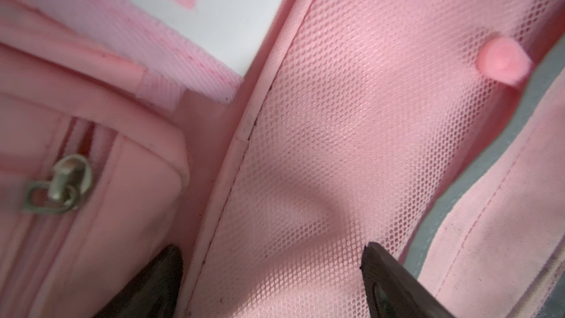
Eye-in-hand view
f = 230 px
My fingers vs the pink bag seen at 405,127: how far apart, left to right? Use meters. Roughly is fine. Leave out the unit. Use signs: + is right.
Answer:
+0.06
How far is the pink bag seen at 405,127 beyond where the jaws currently end, along the gripper axis? Use meters. Roughly is fine. Leave out the unit.
Answer:
0.02
Which way, up or down in the wrist camera picture, should the jaws move so they point straight at the pink bag seen at 405,127?
Answer:
up
